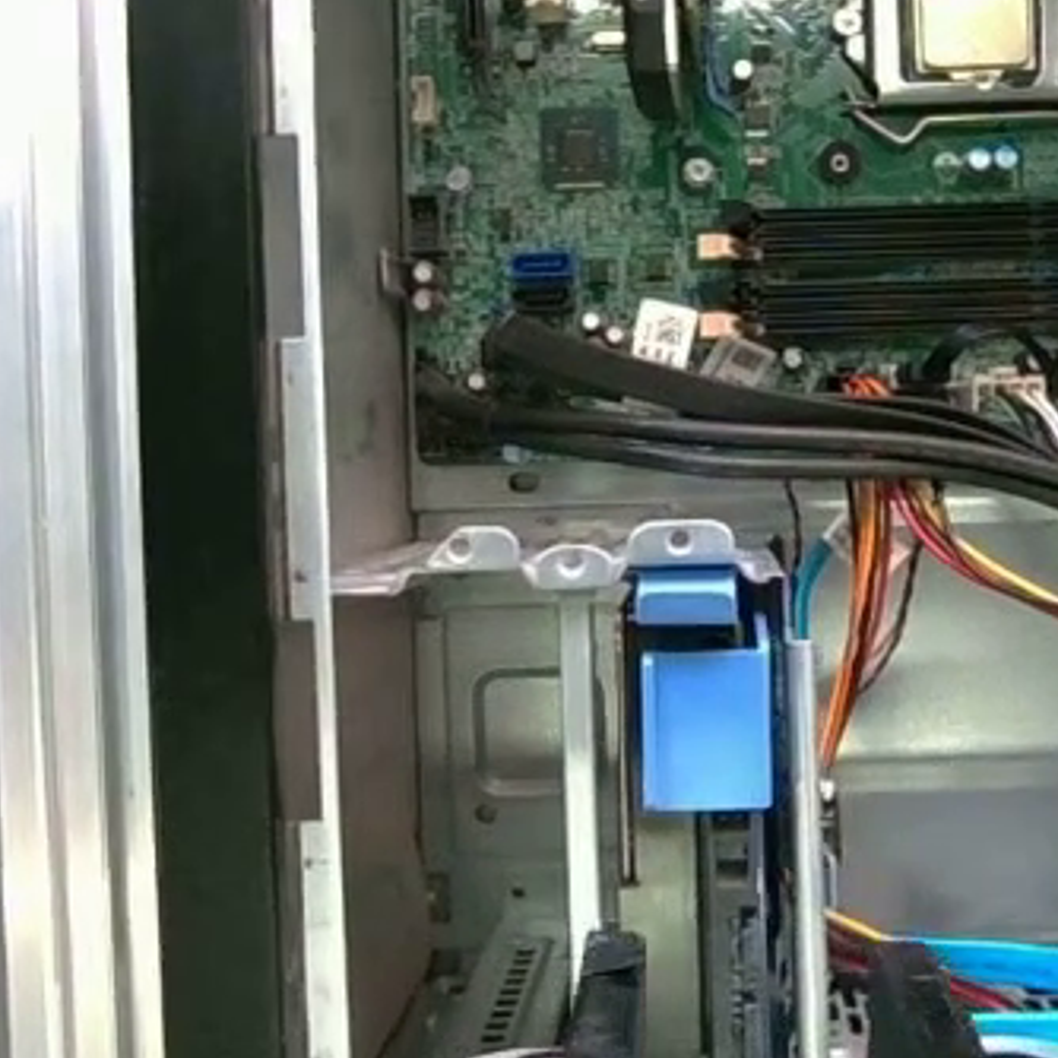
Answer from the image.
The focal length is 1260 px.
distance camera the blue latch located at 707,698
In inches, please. 8 inches
